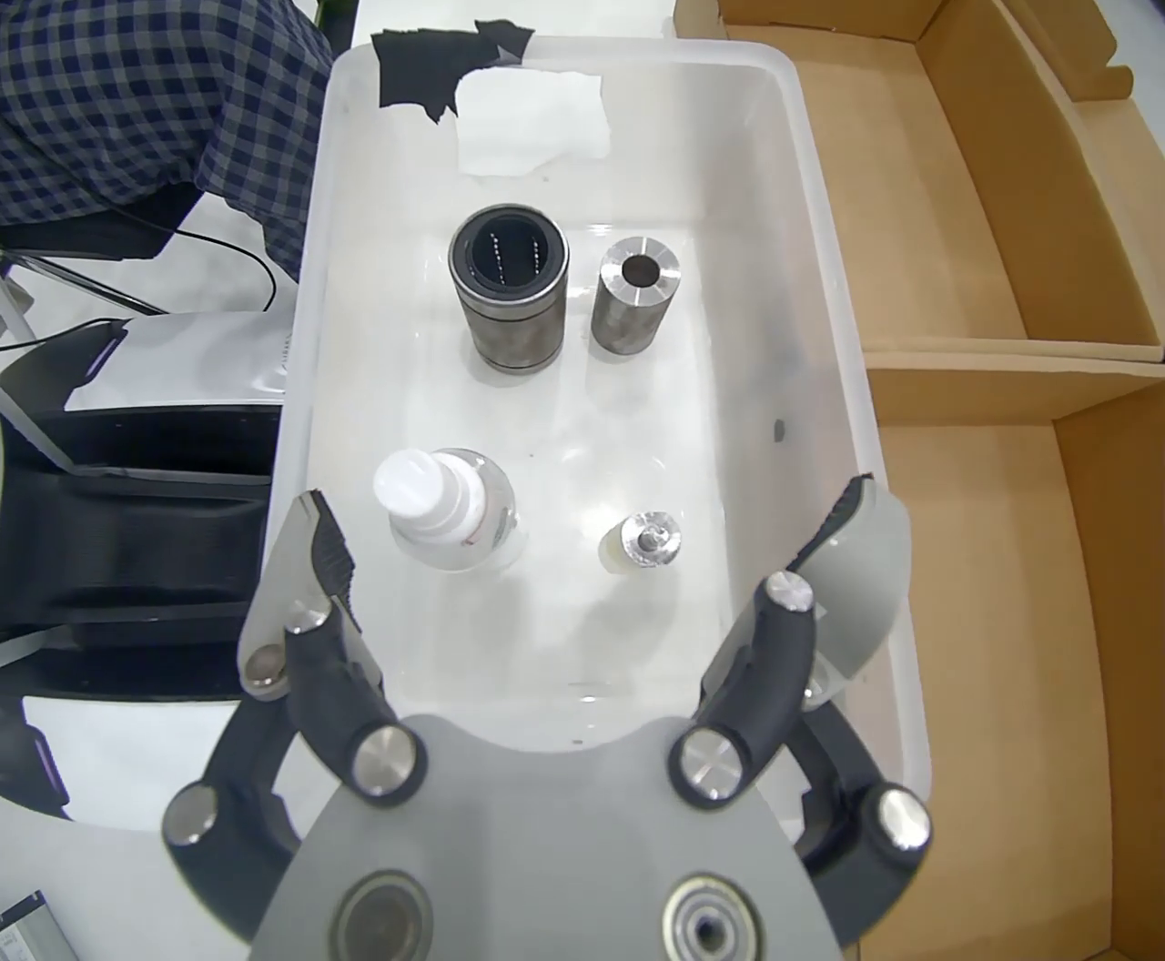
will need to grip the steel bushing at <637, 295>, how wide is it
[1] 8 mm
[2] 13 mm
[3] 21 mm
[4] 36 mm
4
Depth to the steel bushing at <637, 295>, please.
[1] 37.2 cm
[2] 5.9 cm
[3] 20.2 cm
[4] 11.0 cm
3
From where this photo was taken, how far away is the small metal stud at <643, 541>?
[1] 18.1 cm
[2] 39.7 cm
1
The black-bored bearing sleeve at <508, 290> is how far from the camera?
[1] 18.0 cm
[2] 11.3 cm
1
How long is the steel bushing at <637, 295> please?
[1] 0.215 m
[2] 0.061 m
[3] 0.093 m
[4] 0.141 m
2
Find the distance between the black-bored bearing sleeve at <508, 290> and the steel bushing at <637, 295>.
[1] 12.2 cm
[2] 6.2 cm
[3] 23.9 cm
2
